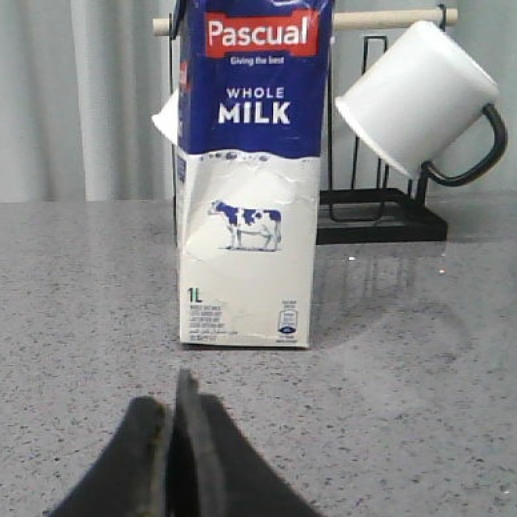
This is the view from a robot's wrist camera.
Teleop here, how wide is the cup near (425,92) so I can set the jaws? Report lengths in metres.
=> In reality, the cup near (425,92) is 0.117 m wide.
